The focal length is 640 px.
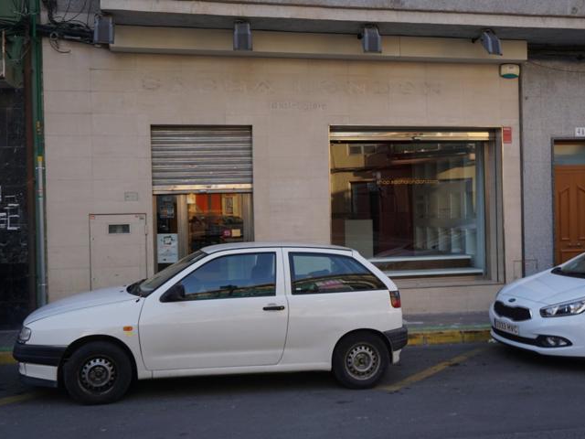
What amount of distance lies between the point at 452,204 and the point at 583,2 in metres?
4.06

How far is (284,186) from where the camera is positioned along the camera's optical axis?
10.6 meters

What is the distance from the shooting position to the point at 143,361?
6.24 m

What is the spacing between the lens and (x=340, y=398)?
253 inches

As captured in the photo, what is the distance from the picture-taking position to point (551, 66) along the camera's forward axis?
1142cm

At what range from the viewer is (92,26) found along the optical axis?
32.4 ft

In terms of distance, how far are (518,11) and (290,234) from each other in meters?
5.12

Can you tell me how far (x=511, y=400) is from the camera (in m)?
6.27

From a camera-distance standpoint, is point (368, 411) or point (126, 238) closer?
point (368, 411)

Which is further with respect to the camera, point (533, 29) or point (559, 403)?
point (533, 29)

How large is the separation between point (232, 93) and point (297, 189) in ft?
6.20

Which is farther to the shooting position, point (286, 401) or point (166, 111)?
point (166, 111)

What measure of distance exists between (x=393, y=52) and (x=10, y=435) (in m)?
7.98

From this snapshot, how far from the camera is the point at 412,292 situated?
35.5 feet

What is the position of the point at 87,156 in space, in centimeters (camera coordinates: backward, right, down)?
(-999, -318, -97)

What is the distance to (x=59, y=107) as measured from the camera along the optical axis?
9884 mm

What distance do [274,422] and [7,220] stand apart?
605 centimetres

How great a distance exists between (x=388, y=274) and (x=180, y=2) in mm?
5697

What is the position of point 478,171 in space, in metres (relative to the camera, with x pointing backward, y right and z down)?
(-11.89, 3.48, -0.90)

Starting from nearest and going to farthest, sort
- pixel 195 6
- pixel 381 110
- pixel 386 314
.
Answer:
pixel 386 314 → pixel 195 6 → pixel 381 110

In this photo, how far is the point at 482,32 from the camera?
1038 centimetres

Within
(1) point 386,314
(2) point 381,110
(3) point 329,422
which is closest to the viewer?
(3) point 329,422

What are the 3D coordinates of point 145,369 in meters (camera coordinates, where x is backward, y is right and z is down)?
(-6.26, -1.43, 1.47)
